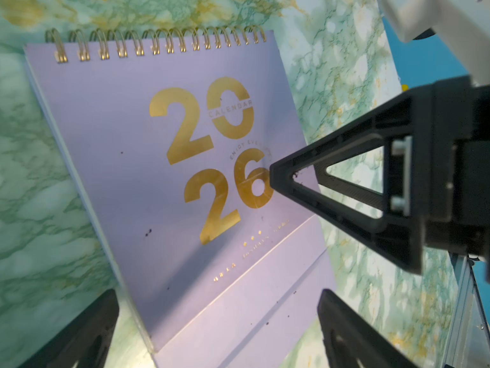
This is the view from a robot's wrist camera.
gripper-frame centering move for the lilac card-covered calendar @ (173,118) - left: 2.2cm; up: 6.4cm
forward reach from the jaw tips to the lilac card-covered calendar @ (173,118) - 5.3cm
